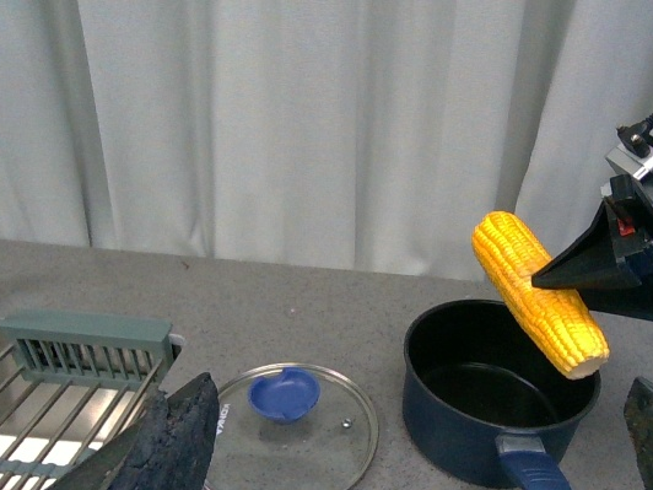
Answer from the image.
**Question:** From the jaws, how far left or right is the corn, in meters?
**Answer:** 0.110 m to the right

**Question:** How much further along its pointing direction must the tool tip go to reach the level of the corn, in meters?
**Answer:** 0.190 m

